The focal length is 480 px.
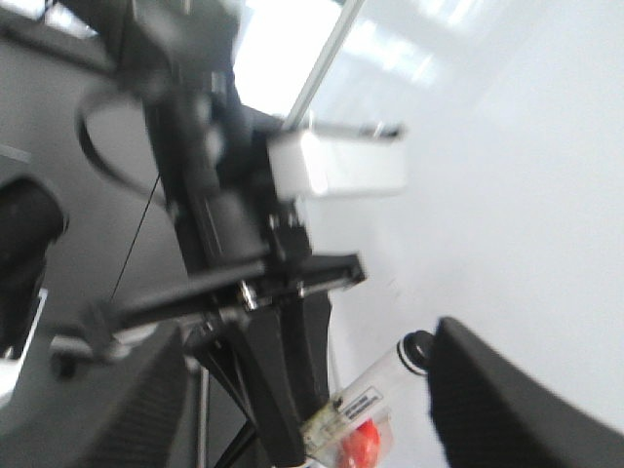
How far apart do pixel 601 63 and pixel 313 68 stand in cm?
62.1

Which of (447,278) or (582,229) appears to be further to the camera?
(447,278)

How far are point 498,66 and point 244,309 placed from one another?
381 millimetres

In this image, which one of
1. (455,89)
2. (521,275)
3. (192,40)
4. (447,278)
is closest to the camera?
(192,40)

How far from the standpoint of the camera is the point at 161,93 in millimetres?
269

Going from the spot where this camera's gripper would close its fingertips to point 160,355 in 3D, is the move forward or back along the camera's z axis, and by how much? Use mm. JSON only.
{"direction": "back", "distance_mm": 23}

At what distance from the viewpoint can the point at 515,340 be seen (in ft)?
1.186

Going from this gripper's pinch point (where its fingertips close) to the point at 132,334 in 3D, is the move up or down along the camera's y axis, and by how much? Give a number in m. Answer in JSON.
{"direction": "down", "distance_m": 0.022}

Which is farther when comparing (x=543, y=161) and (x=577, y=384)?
(x=543, y=161)

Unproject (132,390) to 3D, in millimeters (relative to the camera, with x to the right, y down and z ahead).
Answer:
(-31, 28, 82)

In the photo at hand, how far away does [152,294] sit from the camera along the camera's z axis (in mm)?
237

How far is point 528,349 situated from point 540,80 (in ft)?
0.781

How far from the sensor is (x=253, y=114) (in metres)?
0.283

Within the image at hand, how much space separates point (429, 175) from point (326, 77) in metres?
0.449

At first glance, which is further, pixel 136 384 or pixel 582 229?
pixel 582 229

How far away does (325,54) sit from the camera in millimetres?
900

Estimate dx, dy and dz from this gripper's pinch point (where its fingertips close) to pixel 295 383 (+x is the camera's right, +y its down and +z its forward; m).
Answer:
(-0.012, 0.057, 0.147)

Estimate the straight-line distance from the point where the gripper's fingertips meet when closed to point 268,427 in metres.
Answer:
0.141

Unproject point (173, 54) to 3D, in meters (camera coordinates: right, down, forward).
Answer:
(-0.077, -0.091, 0.258)

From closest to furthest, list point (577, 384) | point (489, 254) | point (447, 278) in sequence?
point (577, 384)
point (489, 254)
point (447, 278)

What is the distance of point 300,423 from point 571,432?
0.197 metres

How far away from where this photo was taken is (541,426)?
0.070 meters

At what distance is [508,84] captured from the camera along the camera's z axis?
0.464 m

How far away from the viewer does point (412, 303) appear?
47.6cm

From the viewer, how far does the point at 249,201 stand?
27.4cm

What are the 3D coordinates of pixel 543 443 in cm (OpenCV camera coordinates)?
(3.1, 3.0, 6.5)

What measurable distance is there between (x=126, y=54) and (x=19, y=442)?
0.247m
